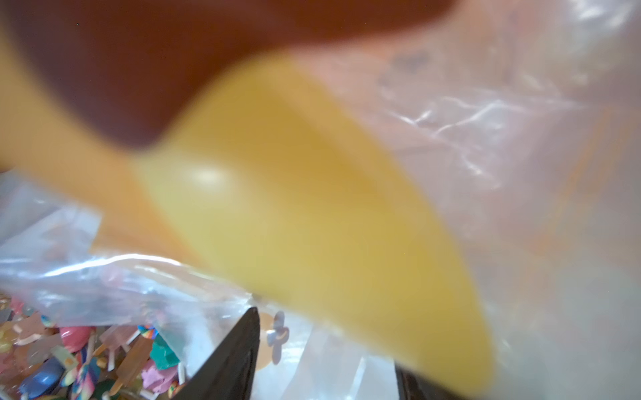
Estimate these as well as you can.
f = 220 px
camera-to-point <581, 230> distance: 91 mm
camera proximity point <497, 225> vs point <185, 381>: Point <497, 225>
distance from camera to point <574, 189>: 91 mm
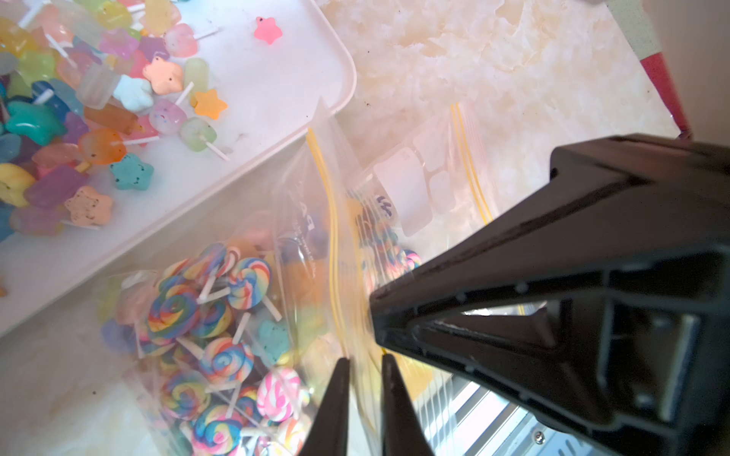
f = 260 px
camera-to-point <182, 152> distance: 187 mm
camera proximity point <161, 281> vs point <512, 171>: Point <161, 281>
distance from camera to point <494, 428>: 223 mm
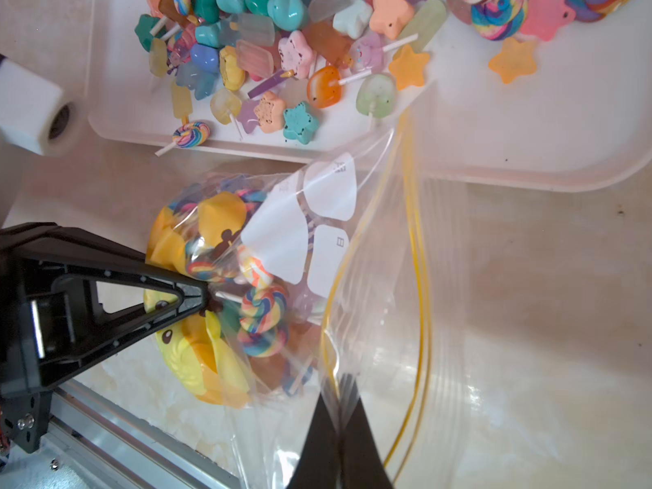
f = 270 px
camera-to-white patches at <329, 192> distance: 128 mm
camera proximity point <145, 207> vs point <265, 127>: Point <265, 127>
distance from camera to point <316, 464>: 62 mm
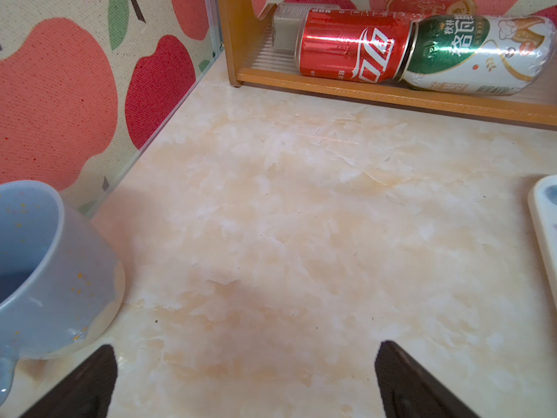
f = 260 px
camera-to-point <3, 111> distance: 192 mm
camera proximity point <24, 238> vs point <270, 20>: Point <24, 238>
distance from camera to point <276, 255>: 225 mm
